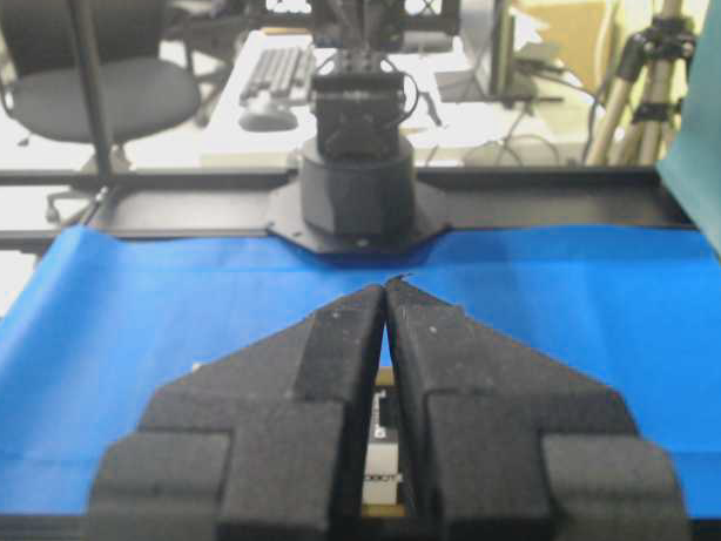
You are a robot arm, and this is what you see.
Can you tell how far pixel column 72, row 245 is from the camera? Answer: about 31.8in
Estimate how far from the lens pixel column 213, row 329 is. Answer: about 27.2in
What's the depth to pixel column 594, row 322? Answer: about 27.0in
How much farther than pixel column 308, row 18 is pixel column 46, row 14 from the camera? Answer: about 56.2in
How far does pixel column 601, row 221 lie from the point of view of this shot? Answer: about 33.9in
What's the distance between pixel column 46, row 14 and pixel column 308, row 18? Answer: about 67.6in
Please tell me the depth of pixel column 29, row 438 as seen from the camera. Answer: about 22.2in
